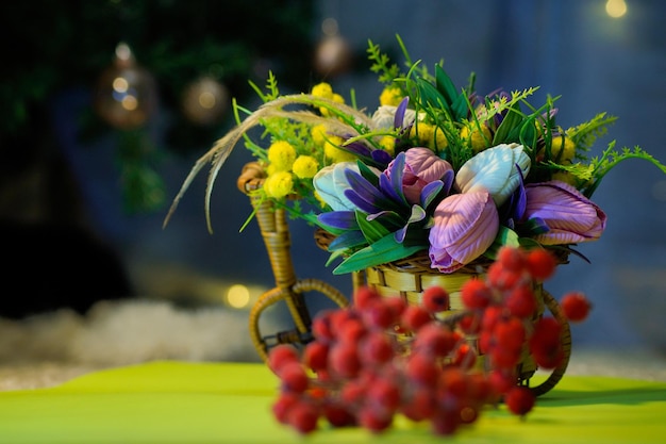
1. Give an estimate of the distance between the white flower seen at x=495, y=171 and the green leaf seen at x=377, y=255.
approx. 9.6cm
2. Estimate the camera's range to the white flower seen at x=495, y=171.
approx. 82.2cm
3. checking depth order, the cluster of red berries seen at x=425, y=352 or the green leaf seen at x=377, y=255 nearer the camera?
the cluster of red berries
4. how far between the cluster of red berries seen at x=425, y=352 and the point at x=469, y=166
approx. 21.8cm
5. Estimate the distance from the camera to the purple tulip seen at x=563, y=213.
approx. 82.5cm
